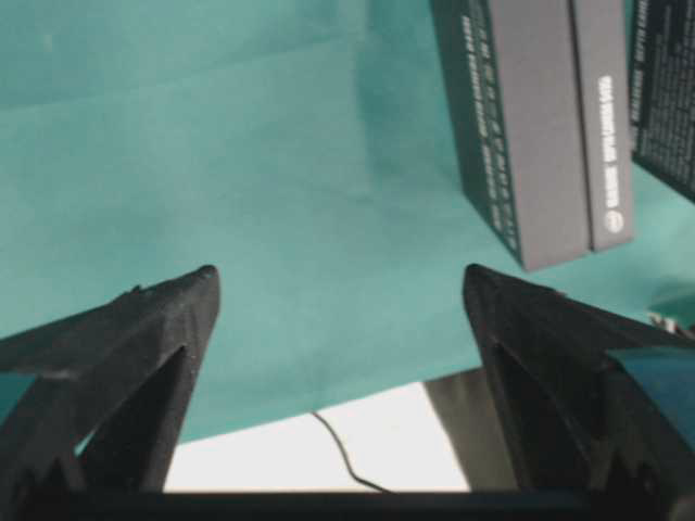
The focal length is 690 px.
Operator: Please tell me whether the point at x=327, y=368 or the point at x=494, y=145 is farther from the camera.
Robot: the point at x=327, y=368
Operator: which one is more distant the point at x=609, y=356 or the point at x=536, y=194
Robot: the point at x=536, y=194
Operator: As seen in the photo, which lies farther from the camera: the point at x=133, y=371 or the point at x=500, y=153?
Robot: the point at x=500, y=153
